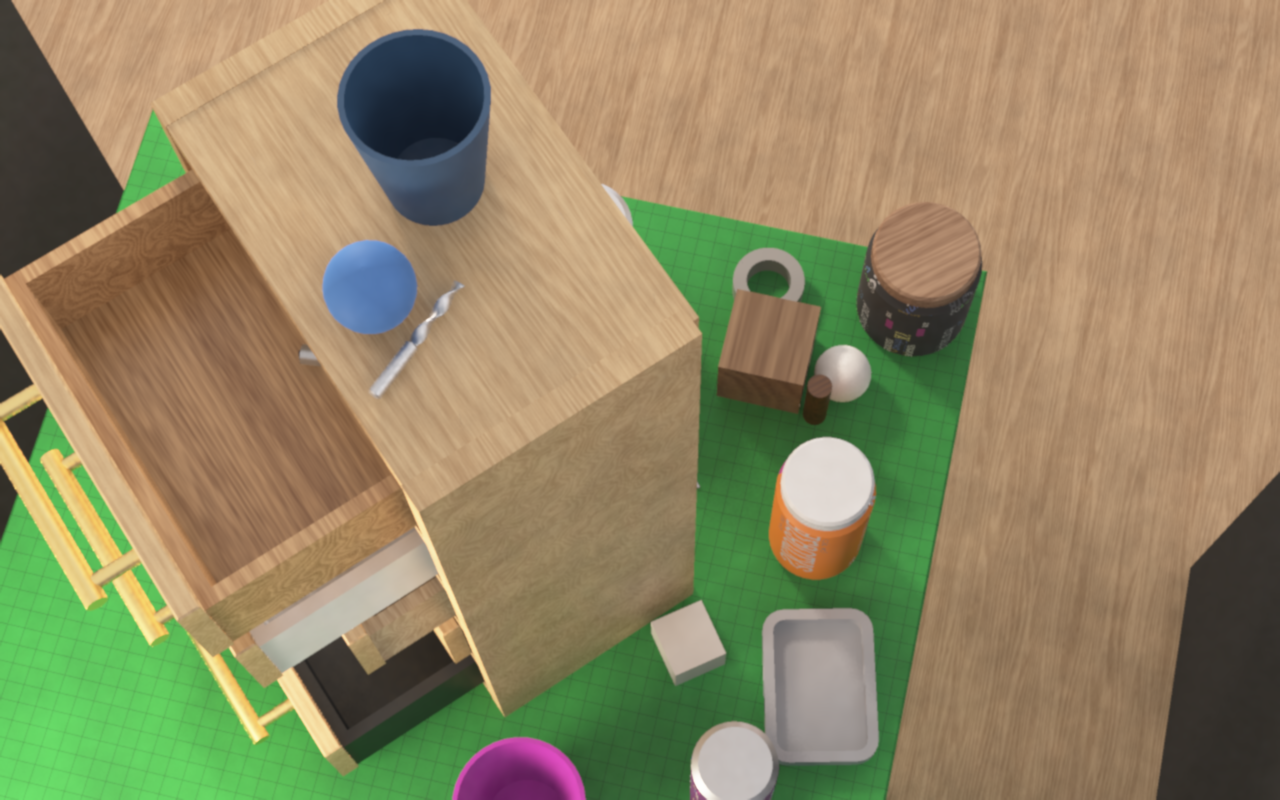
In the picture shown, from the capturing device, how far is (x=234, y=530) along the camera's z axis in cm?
100.3

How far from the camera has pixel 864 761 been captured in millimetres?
1350

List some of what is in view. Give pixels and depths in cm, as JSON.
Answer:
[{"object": "ball", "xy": [845, 372], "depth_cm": 140.7}]

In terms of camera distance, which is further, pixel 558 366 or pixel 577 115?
pixel 577 115

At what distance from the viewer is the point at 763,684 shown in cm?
137.2

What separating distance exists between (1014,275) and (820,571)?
86.1 centimetres

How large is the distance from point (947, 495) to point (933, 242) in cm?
73.8

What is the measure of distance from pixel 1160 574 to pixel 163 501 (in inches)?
51.32

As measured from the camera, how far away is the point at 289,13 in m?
2.270

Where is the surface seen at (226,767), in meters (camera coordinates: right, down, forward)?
(-0.278, 0.247, 1.360)

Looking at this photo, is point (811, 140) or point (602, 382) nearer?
point (602, 382)

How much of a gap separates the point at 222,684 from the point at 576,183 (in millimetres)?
518

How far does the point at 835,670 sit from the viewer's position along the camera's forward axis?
137.3 cm

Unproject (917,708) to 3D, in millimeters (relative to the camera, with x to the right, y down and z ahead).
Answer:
(273, 304, 1995)

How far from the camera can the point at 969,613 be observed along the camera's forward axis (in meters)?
2.027

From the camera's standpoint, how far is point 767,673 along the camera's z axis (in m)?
1.362

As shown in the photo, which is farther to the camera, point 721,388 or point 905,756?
point 905,756

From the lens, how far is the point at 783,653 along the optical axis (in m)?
1.377
